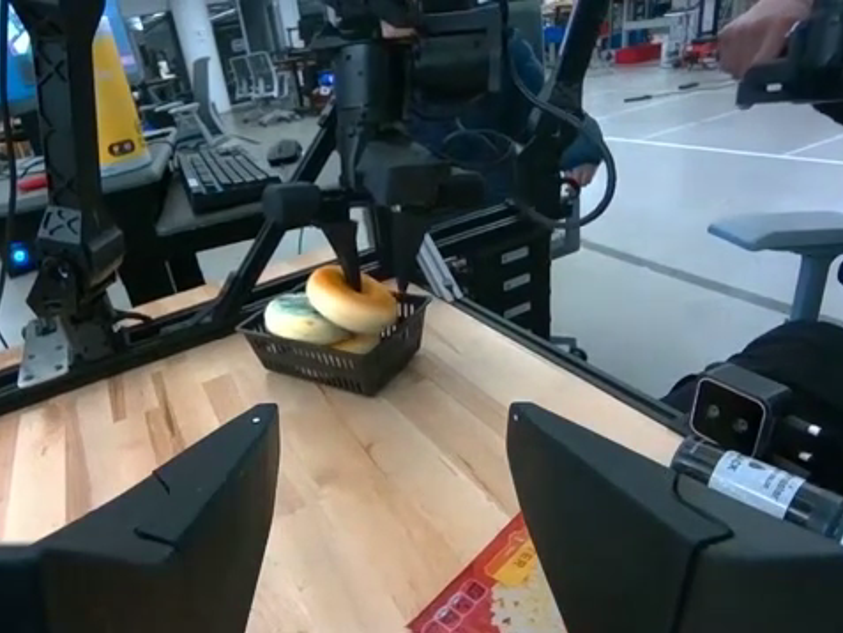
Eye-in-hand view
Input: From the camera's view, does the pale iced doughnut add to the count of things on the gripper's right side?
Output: no
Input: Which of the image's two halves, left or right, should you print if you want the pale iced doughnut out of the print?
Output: right
